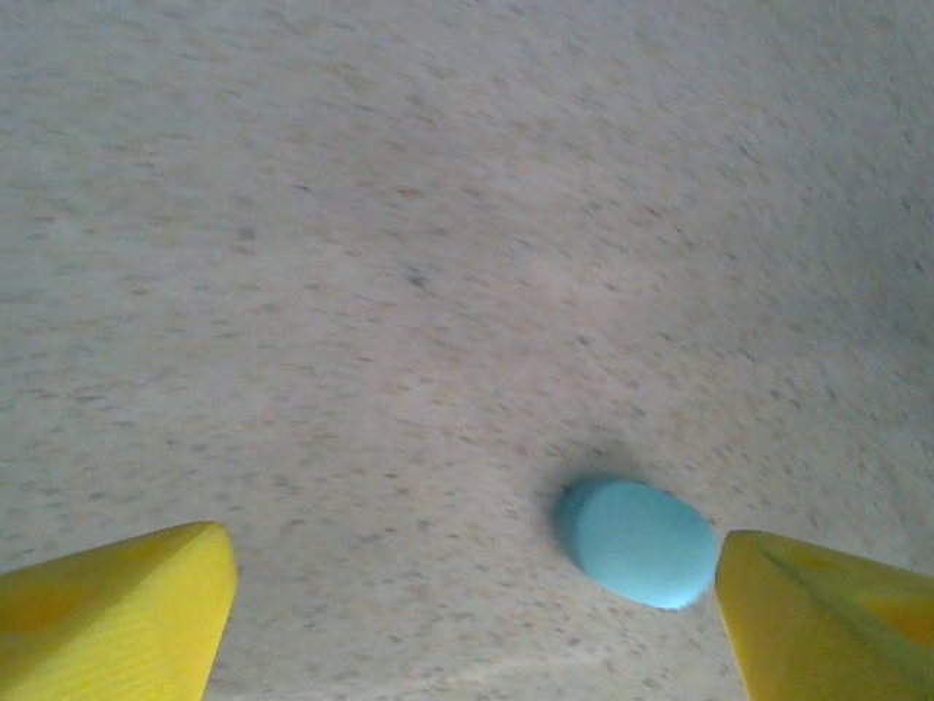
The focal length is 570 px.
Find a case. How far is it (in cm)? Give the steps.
Position in the image: (638, 542)
Endpoints: (614, 591), (655, 488)
Span in pixels = √((655 − 614)² + (591 − 488)²) = 111 px
Actual span ≈ 4.0 cm
Distance = focal length × actual span / span in pixels = 570 × 4.0 / 111 = 20.5 cm
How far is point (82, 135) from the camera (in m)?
0.195
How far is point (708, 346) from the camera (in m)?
0.249
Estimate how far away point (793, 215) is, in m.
0.267
